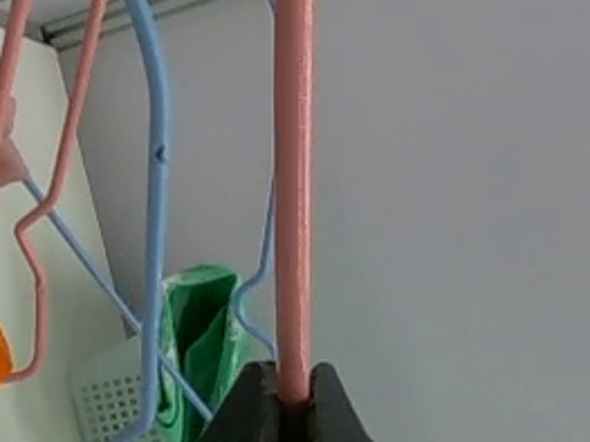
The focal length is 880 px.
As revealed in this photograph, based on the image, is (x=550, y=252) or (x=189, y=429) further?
(x=550, y=252)

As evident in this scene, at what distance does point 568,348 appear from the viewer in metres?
0.97

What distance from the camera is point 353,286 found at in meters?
1.02

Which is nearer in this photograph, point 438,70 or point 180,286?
point 180,286

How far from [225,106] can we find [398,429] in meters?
0.43

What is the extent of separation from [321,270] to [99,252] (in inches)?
10.35

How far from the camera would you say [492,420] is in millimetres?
987

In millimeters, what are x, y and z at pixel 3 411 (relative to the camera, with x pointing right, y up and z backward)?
(-251, -165, -742)

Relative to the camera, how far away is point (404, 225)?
1.01 metres

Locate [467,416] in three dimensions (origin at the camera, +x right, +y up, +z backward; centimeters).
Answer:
(19.7, -22.4, -99.3)

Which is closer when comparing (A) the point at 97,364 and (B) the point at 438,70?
(A) the point at 97,364

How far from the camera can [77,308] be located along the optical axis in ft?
3.02

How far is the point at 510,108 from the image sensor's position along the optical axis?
0.98m

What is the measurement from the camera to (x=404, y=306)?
3.302 ft

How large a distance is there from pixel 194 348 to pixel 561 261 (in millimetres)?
421

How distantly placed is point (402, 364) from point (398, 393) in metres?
0.04

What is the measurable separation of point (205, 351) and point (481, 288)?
13.25 inches

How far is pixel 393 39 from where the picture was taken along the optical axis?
3.301ft

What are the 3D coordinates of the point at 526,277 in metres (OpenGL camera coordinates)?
(0.257, -0.064, -0.979)

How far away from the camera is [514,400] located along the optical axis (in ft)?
3.22

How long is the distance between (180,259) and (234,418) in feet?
3.14
